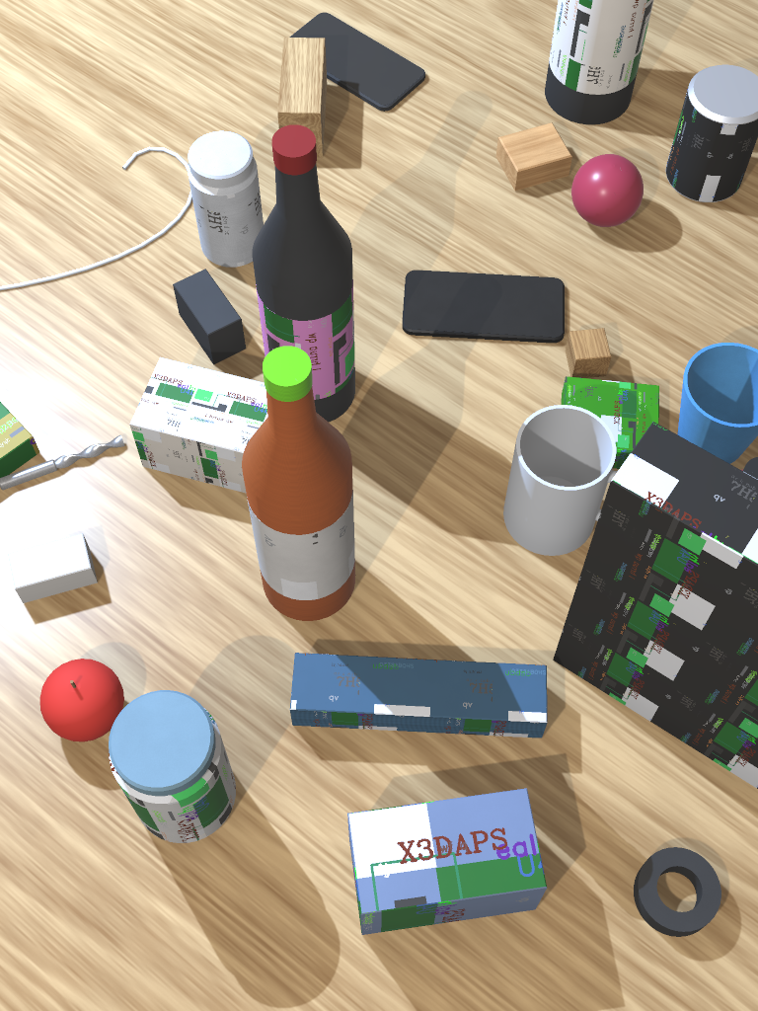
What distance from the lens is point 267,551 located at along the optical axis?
94.1 centimetres

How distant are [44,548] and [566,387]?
0.46 meters

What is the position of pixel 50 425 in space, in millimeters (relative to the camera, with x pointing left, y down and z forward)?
(286, -70, 1119)

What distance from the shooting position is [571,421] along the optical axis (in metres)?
1.01

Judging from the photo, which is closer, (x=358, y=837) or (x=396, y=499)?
(x=358, y=837)

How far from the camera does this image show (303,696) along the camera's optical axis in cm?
96.1

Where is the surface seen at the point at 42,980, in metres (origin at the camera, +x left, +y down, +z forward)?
(0.235, 0.332, 0.899)

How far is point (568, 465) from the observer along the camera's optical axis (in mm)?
1069

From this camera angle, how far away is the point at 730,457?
1.08 m

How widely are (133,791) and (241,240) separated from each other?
53.5 cm

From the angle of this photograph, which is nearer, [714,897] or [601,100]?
[714,897]

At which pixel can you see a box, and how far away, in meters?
[197,423], 1.039 meters

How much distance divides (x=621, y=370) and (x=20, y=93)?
0.67m

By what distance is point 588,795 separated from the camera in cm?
96.3

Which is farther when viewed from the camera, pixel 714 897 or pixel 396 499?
pixel 396 499

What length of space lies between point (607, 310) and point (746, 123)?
20.4cm

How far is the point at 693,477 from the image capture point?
2.512 ft

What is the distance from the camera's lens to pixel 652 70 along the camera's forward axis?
132.8cm
